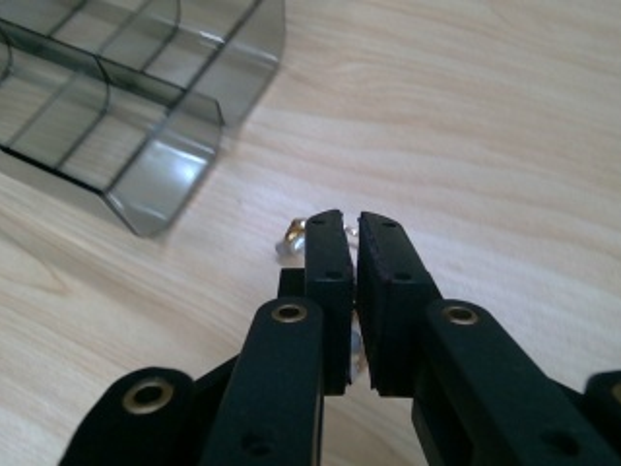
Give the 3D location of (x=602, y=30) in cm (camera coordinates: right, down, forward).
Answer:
(16.2, -11.2, 22.9)

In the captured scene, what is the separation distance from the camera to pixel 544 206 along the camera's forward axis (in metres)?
0.181

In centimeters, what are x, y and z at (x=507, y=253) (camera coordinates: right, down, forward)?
(8.1, 0.8, 17.1)

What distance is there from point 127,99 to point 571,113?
0.217 metres

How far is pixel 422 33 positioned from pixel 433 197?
10.2cm

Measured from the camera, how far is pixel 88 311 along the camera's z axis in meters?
0.161

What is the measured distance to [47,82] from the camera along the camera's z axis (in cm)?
21.0

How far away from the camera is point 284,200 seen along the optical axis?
7.15 inches

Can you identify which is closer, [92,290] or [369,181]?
[92,290]

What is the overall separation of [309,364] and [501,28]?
23.8 centimetres

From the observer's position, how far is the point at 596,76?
21.4 cm

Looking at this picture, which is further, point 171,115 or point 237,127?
point 237,127

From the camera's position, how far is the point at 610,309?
161 millimetres

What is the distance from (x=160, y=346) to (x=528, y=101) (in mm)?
202

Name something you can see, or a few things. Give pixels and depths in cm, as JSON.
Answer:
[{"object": "small trinket", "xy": [294, 233], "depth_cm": 17.3}]

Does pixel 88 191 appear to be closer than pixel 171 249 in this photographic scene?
Yes

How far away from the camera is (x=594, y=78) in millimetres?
214

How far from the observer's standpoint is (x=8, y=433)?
142 millimetres
